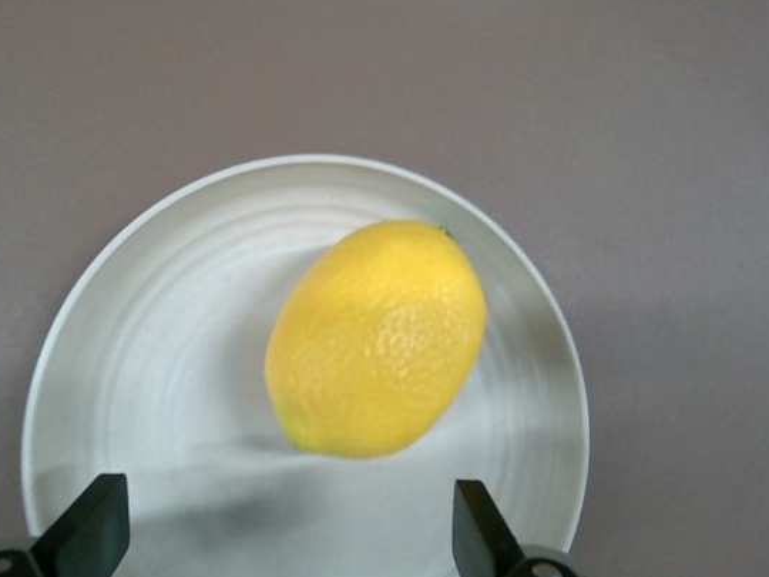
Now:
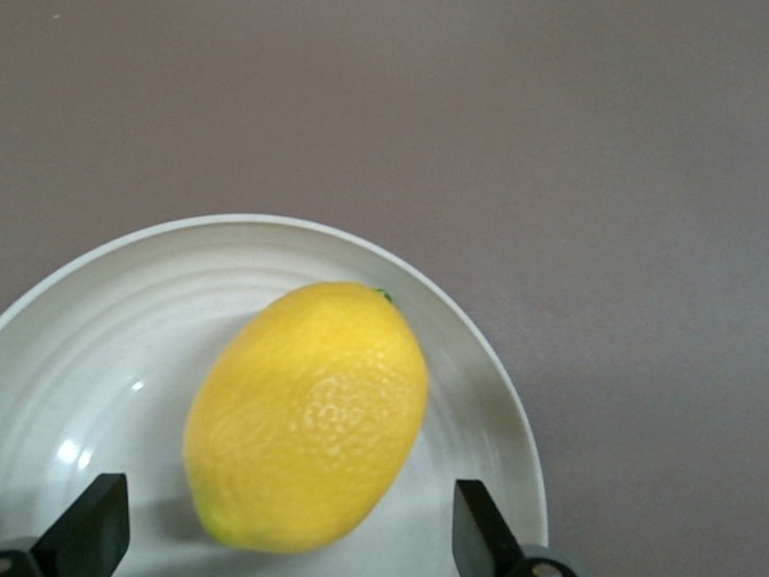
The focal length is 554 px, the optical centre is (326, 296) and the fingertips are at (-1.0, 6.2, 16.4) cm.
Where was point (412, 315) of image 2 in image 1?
[470, 250]
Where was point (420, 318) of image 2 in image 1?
[478, 253]
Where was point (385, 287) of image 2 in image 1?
[446, 224]
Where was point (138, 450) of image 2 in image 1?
[222, 369]
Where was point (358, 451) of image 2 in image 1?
[423, 374]
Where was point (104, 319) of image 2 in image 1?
[188, 252]
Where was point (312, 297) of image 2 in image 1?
[382, 234]
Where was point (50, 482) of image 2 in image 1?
[148, 394]
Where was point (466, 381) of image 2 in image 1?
[519, 313]
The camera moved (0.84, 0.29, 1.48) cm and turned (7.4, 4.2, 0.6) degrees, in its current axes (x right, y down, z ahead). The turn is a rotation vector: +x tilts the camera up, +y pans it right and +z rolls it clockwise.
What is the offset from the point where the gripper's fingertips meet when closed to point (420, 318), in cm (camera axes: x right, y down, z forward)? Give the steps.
Same point in image 1: (478, 253)
Lens distortion: small
Without the rotation = (478, 253) rotated by (-7.4, -4.2, -0.6) degrees = (435, 323)
Disparity in x = 435 - 420 = 15 px
Pixels from centre = 435 - 326 = 109 px
Depth = (focal length * move right - pixels from centre * move ahead) / disparity = (554 * 0.84 - 109 * 1.48) / 15 = (465.36 - 161.32) / 15 = 304.04 / 15 = 20.3 cm
Right of the camera = (x - centre x) * depth / focal length = (420 - 326) * 20.3 / 554 = 3.4 cm
Down from the camera = (y - centre y) * depth / focal length = (318 - 296) * 20.3 / 554 = 0.8 cm
From the fingertips = (right, down, depth) - fingertips = (3.4, 0.8, 20.3) - (-1.0, 6.2, 16.4) = (4.4, -5.4, 3.9) cm
Would the fingertips close on that exact spot? no
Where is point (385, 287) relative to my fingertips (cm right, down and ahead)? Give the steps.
Same point in image 1: (446, 224)
Lens distortion: small
Without the rotation = (446, 224) rotated by (-7.4, -4.2, -0.6) degrees = (403, 295)
Disparity in x = 403 - 385 = 18 px
Pixels from centre = 403 - 326 = 77 px
Depth = (focal length * move right - pixels from centre * move ahead) / disparity = (554 * 0.84 - 77 * 1.48) / 18 = (465.36 - 113.96) / 18 = 351.4 / 18 = 19.5 cm
Right of the camera = (x - centre x) * depth / focal length = (385 - 326) * 19.5 / 554 = 2.1 cm
Down from the camera = (y - centre y) * depth / focal length = (287 - 296) * 19.5 / 554 = -0.3 cm
From the fingertips = (right, down, depth) - fingertips = (2.1, -0.3, 19.5) - (-1.0, 6.2, 16.4) = (3.1, -6.5, 3.1) cm
Would the fingertips close on that exact spot? no
